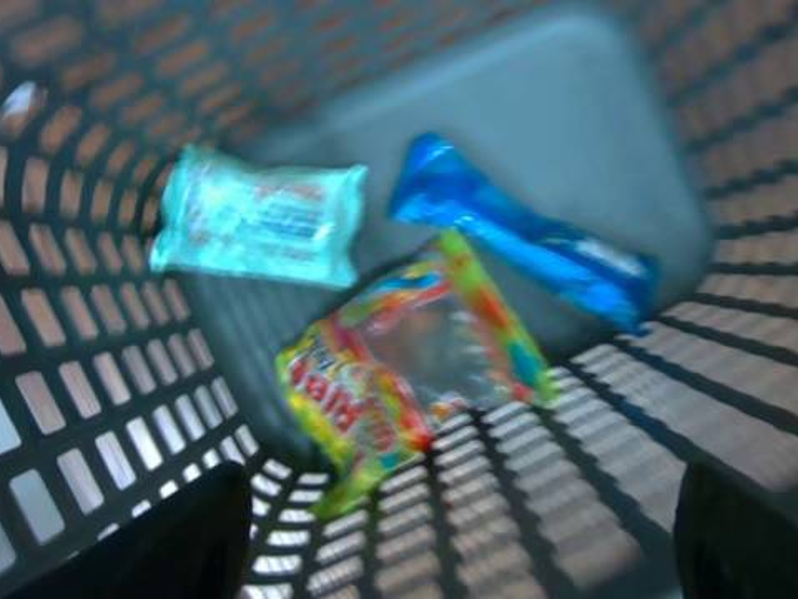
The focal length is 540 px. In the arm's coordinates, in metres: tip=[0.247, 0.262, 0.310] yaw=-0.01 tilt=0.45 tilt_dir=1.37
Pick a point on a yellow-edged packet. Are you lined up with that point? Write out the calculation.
Yellow-edged packet: at (404, 360)
Where the gripper would land: (416, 348)
Gap right in the picture ≈ -0.008 m
Gap up in the picture ≈ -0.007 m
Picture right, in the arm's axes = (cos(yaw), sin(yaw)) = (cos(-0.01), sin(-0.01)) = (1.000, -0.010)
Picture up, in the arm's axes = (-sin(yaw), cos(yaw)) = (0.010, 1.000)
Move = gap right × picture right + gap up × picture up = -0.008 × (1.000, -0.010) + (-0.007) × (0.010, 1.000) = (-0.008, -0.007) m
Target = tip + move = (0.247, 0.262) + (-0.008, -0.007) = (0.239, 0.255) m
Length of the move = √((-0.008)² + (-0.007)²) = 0.011 m
Lined up (within 0.02 m)? 0.011 < 0.02, so yes
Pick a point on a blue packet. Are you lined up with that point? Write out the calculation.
Blue packet: at (529, 250)
Where the gripper would land: (416, 348)
Gap right in the picture ≈ 0.073 m
Gap up in the picture ≈ 0.066 m
Picture right, in the arm's axes = (cos(yaw), sin(yaw)) = (cos(-0.01), sin(-0.01)) = (1.000, -0.010)
Picture up, in the arm's axes = (-sin(yaw), cos(yaw)) = (0.010, 1.000)
Move = gap right × picture right + gap up × picture up = 0.073 × (1.000, -0.010) + 0.066 × (0.010, 1.000) = (0.074, 0.065) m
Target = tip + move = (0.247, 0.262) + (0.074, 0.065) = (0.321, 0.327) m
Length of the move = √(0.074² + 0.065²) = 0.098 m
Lined up (within 0.02 m)? 0.098 ≥ 0.02, so no
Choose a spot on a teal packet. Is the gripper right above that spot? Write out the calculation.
Teal packet: at (256, 212)
Where the gripper would land: (416, 348)
Gap right in the picture ≈ -0.103 m
Gap up in the picture ≈ 0.087 m
Picture right, in the arm's axes = (cos(yaw), sin(yaw)) = (cos(-0.01), sin(-0.01)) = (1.000, -0.010)
Picture up, in the arm's axes = (-sin(yaw), cos(yaw)) = (0.010, 1.000)
Move = gap right × picture right + gap up × picture up = -0.103 × (1.000, -0.010) + 0.087 × (0.010, 1.000) = (-0.102, 0.088) m
Target = tip + move = (0.247, 0.262) + (-0.102, 0.088) = (0.145, 0.350) m
Length of the move = √((-0.102)² + 0.088²) = 0.135 m
Lined up (within 0.02 m)? 0.135 ≥ 0.02, so no
